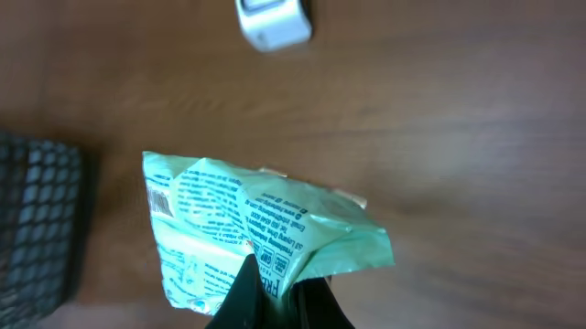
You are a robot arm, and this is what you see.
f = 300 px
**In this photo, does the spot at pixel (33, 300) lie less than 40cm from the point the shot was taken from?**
No.

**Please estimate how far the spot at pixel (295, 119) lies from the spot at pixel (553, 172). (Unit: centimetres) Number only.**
29.6

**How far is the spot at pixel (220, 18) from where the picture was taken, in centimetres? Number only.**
51.2

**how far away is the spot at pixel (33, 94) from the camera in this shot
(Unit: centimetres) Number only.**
80.0

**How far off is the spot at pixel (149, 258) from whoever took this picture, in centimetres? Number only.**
53.6

